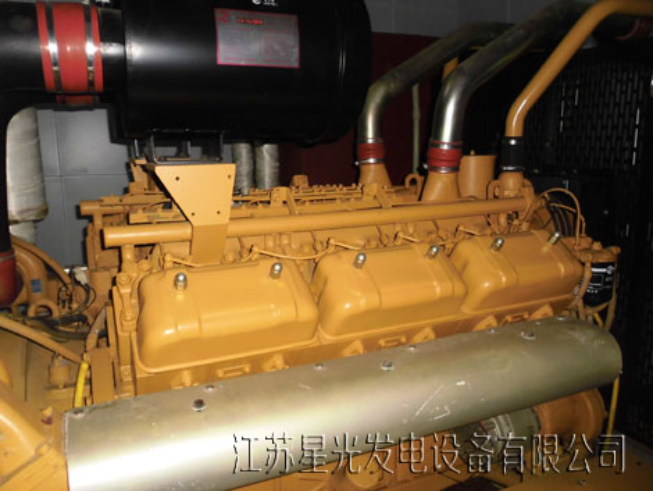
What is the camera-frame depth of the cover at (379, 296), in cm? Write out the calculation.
Edge pixels: (316, 303), (461, 280)
True size across the line of sight ~ 30.3 cm
Size in the image = sqrt((461 - 316)**2 + (303 - 280)**2) = 147 px
Focal length ~ 490 px
Distance from the camera = focal length * true size / size in the image = 490 * 30.3 / 147 = 101.0 cm
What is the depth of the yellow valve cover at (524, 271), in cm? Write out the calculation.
Edge pixels: (460, 277), (581, 265)
True size across the line of sight ~ 28.2 cm
Size in the image = sqrt((581 - 460)**2 + (277 - 265)**2) = 122 px
Distance from the camera = focal length * true size / size in the image = 490 * 28.2 / 122 = 113.3 cm
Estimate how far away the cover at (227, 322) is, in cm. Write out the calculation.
Edge pixels: (136, 330), (314, 301)
True size across the line of sight ~ 32.6 cm
Size in the image = sqrt((314 - 136)**2 + (330 - 301)**2) = 180 px
Distance from the camera = focal length * true size / size in the image = 490 * 32.6 / 180 = 88.7 cm
